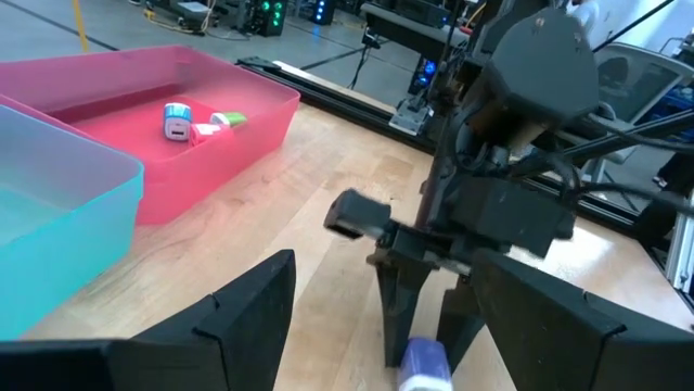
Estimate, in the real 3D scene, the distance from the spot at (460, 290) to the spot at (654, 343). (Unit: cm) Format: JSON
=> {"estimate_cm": 21}
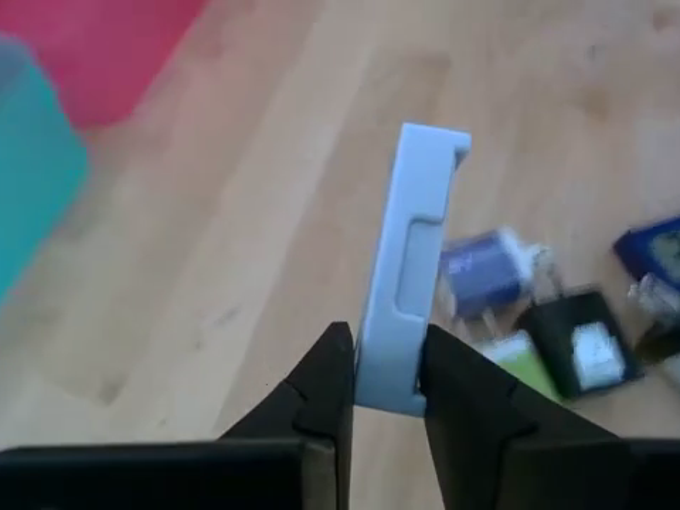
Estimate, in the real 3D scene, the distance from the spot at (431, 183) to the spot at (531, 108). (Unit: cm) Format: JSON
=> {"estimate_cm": 19}
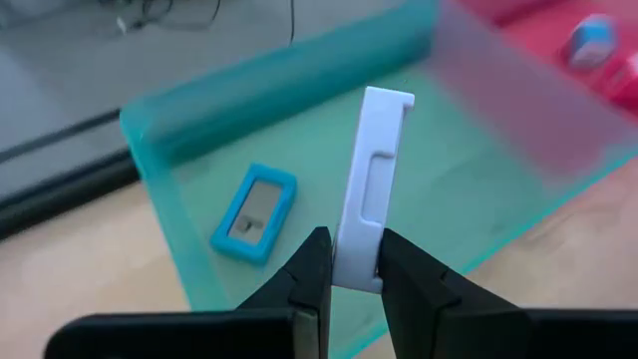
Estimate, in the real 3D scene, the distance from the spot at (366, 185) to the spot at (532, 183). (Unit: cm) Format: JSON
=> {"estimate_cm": 21}
